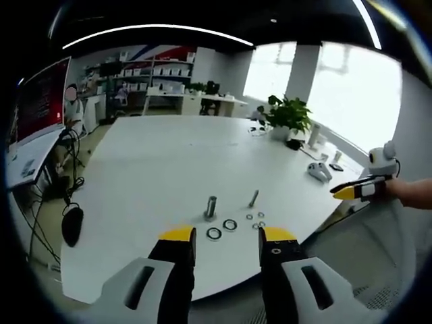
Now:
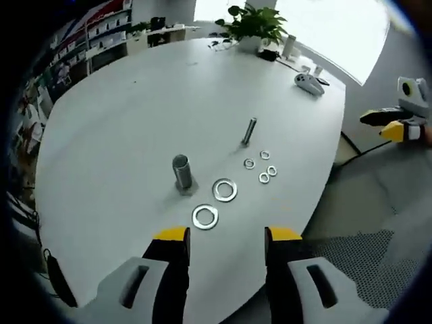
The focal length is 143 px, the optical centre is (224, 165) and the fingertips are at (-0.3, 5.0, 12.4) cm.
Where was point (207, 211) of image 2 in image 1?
[217, 232]
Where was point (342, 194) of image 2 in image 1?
[320, 250]
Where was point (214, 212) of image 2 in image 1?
[221, 234]
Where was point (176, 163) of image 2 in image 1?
[210, 198]
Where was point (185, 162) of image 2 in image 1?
[215, 199]
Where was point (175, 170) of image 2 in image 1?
[209, 202]
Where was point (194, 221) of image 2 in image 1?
[208, 235]
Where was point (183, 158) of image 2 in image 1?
[214, 197]
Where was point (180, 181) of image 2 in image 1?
[209, 210]
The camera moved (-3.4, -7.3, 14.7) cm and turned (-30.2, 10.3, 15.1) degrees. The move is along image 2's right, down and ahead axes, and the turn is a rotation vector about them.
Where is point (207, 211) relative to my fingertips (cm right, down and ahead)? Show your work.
Match in image 1: (217, 232)
Lens distortion: too large to triangulate
Depth by eye ~ 18.8 cm
Right of the camera ~ -2.4 cm
Down from the camera ~ 6.4 cm
From the fingertips = (right, down, depth) - fingertips = (-2.4, 6.4, 18.8) - (-0.3, 5.0, 12.4) = (-2.1, 1.4, 6.4) cm
Between the fingers? no
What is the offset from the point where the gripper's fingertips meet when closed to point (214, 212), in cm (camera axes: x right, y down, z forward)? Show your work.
Match in image 1: (221, 234)
Lens distortion: too large to triangulate
Depth by eye ~ 18.8 cm
Right of the camera ~ -1.4 cm
Down from the camera ~ 6.4 cm
From the fingertips = (right, down, depth) - fingertips = (-1.4, 6.4, 18.8) - (-0.3, 5.0, 12.4) = (-1.1, 1.4, 6.4) cm
Between the fingers? no
